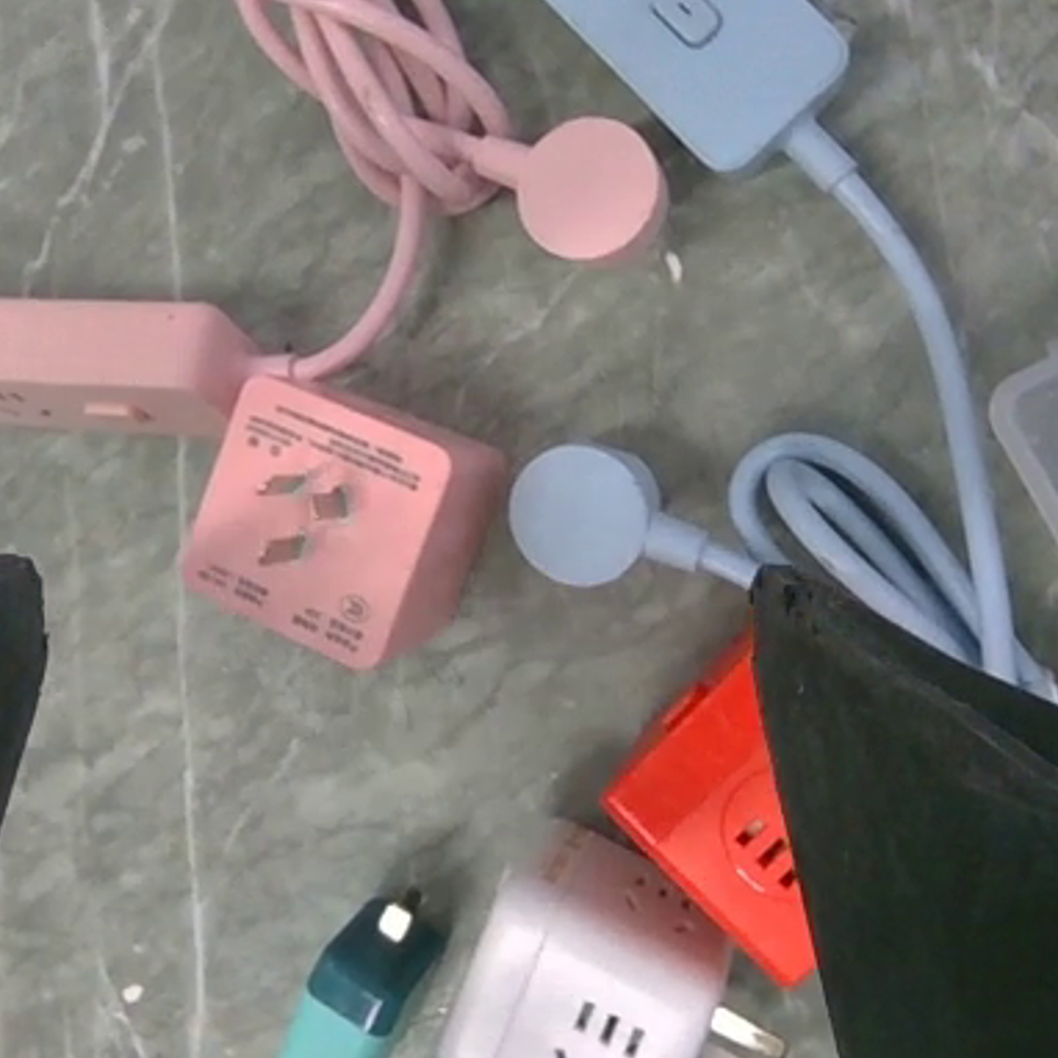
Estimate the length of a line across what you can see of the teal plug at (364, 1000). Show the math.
True size ≈ 2.8 cm
Endpoints: (311, 973), (405, 1021)
Apparent size = sqrt((405 - 311)^2 + (1021 - 973)^2) = 106 px
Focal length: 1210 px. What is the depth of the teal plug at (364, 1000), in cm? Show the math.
Depth = focal length * true size / apparent size = 1210 * 2.8 / 106 = 32.0 cm
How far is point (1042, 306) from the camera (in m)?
0.300
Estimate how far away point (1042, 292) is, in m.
0.300
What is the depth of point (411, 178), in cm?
33.2
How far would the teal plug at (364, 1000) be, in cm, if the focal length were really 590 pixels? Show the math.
Depth = focal length * true size / apparent size = 590 * 2.8 / 106 = 15.6 cm
